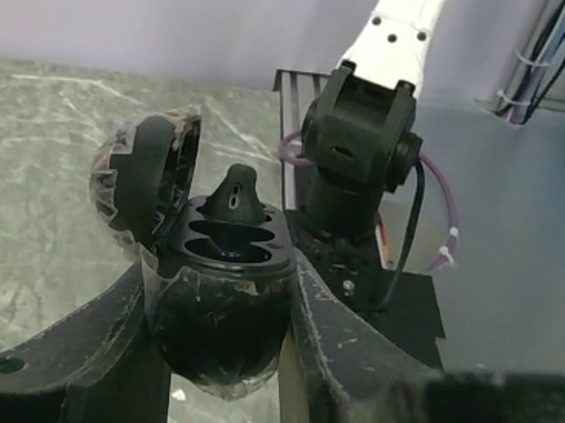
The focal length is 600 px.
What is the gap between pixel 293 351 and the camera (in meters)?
0.085

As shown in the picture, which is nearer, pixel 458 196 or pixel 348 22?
pixel 458 196

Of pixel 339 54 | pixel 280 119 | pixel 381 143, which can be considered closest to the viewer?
pixel 381 143

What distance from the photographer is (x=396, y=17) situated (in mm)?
447

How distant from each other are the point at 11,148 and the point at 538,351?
49.9cm

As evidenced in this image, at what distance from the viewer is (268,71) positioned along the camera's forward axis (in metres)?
0.760

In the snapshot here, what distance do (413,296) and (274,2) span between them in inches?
15.42

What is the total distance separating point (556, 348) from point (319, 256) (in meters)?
0.200

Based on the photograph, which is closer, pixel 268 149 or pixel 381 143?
pixel 381 143

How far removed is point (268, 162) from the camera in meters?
0.619

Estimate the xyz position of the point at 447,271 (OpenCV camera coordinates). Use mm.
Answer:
(143, 52, 535)

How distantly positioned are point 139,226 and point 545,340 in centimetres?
47.3

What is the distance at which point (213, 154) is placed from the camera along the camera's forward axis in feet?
2.019

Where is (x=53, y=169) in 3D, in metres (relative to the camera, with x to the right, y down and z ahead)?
(-0.215, -0.039, 0.554)

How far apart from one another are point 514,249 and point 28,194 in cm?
44.7

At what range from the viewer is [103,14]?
0.707 m

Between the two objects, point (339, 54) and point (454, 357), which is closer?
point (454, 357)

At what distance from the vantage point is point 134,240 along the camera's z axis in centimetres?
9.6

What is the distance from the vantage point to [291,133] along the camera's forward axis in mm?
669

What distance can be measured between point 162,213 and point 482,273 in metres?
0.487

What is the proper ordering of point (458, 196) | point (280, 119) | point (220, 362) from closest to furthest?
point (220, 362) → point (458, 196) → point (280, 119)

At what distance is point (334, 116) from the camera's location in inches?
17.52

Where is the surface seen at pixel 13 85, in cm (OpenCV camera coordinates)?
(-30.1, -14.1, 65.3)
